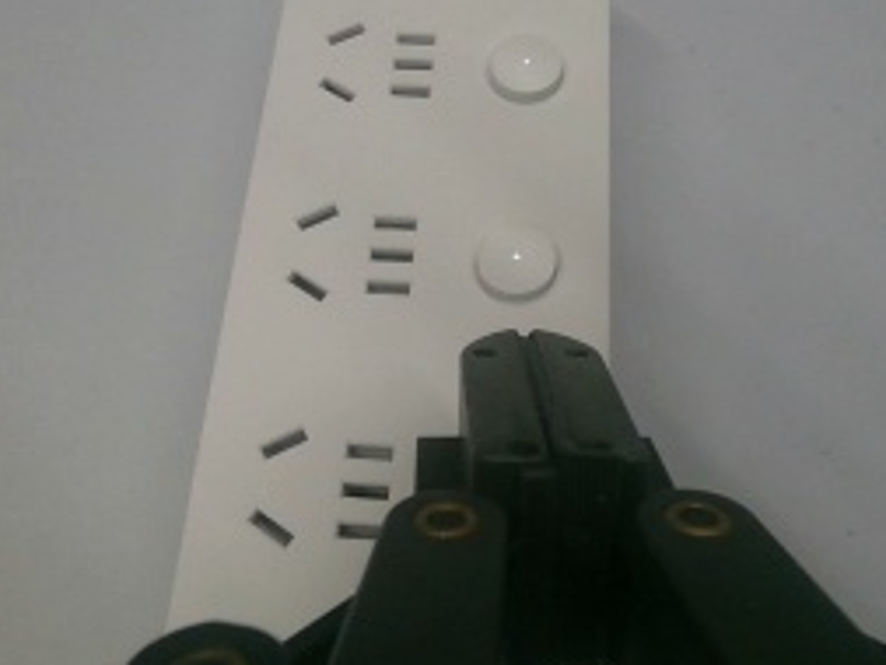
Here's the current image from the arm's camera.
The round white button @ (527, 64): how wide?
1.3 cm
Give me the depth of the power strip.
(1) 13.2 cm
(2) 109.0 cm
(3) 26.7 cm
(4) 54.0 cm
(1)
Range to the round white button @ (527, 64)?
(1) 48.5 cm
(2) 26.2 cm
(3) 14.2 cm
(3)
